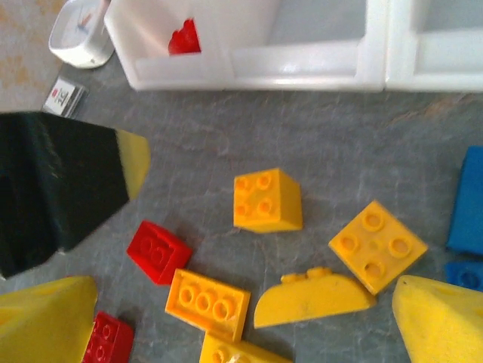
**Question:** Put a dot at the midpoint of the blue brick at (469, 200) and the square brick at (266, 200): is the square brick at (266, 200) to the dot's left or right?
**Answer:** left

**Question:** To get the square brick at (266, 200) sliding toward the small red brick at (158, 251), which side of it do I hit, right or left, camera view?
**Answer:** right

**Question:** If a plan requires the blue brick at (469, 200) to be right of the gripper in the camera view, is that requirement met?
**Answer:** yes

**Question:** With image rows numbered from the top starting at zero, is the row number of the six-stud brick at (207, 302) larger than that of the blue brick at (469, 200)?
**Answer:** yes

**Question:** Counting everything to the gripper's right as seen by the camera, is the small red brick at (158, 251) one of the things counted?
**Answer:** no

